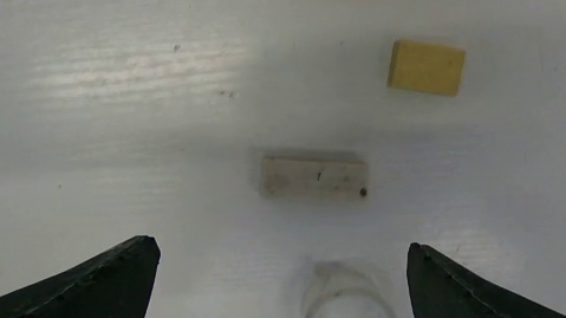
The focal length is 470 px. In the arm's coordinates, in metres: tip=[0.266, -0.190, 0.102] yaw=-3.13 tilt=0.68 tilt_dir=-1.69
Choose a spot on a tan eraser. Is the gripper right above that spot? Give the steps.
Tan eraser: at (422, 67)
Going straight down, the gripper lands at: (269, 197)
Error right in the image ≈ 0.073 m
Error up in the image ≈ 0.062 m
Image right, in the arm's axes = (cos(yaw), sin(yaw)) = (cos(-3.13), sin(-3.13)) = (-1.000, -0.012)
Image up, in the arm's axes = (-sin(yaw), cos(yaw)) = (0.012, -1.000)
Move = error right · image right + error up · image up = 0.073 · (-1.000, -0.012) + 0.062 · (0.012, -1.000) = (-0.072, -0.063) m
Goal = tip + move = (0.266, -0.190) + (-0.072, -0.063) = (0.194, -0.253) m
Length of the move = √((-0.072)² + (-0.063)²) = 0.096 m
Lined up (within 0.02 m)? 0.096 ≥ 0.02, so no
